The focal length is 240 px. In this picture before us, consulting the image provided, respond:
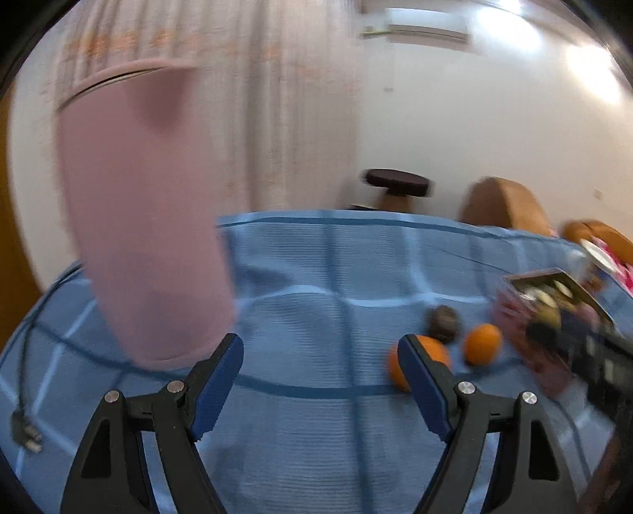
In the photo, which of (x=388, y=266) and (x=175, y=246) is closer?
(x=175, y=246)

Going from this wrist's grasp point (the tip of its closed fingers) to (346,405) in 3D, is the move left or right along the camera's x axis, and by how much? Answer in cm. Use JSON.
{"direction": "right", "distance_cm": 2.1}

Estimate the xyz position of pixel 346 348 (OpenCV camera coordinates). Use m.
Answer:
(0.024, 0.063, 0.197)

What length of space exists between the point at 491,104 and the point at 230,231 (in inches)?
104.09

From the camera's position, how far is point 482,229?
32.0 cm

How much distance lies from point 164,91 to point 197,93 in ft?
0.091

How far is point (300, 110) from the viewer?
132.3 cm

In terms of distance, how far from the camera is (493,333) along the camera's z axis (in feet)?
0.576

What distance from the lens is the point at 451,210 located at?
7.411 feet

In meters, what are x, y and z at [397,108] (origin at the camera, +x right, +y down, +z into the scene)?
(0.789, -1.655, 1.948)

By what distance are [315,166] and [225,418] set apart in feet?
6.146

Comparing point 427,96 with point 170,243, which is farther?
point 427,96

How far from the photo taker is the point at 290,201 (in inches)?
61.28

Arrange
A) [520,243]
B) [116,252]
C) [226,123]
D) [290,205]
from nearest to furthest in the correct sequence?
[116,252] < [520,243] < [226,123] < [290,205]

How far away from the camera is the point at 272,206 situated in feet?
4.350

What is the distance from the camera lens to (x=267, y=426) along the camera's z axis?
136 mm

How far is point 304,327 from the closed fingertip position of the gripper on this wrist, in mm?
85

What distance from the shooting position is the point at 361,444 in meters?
0.131

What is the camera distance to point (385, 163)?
2326 millimetres

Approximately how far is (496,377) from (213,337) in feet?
0.843

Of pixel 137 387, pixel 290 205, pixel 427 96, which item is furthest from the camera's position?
pixel 427 96

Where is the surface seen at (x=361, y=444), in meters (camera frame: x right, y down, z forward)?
(0.029, 0.114, 0.131)

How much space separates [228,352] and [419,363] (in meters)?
0.082

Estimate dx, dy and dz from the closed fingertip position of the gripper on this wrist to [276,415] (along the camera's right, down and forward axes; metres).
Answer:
(-0.028, 0.063, 0.014)

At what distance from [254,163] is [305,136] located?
0.525 meters

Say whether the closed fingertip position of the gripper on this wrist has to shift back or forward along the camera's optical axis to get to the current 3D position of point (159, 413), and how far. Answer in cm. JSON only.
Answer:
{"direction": "back", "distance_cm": 7.6}
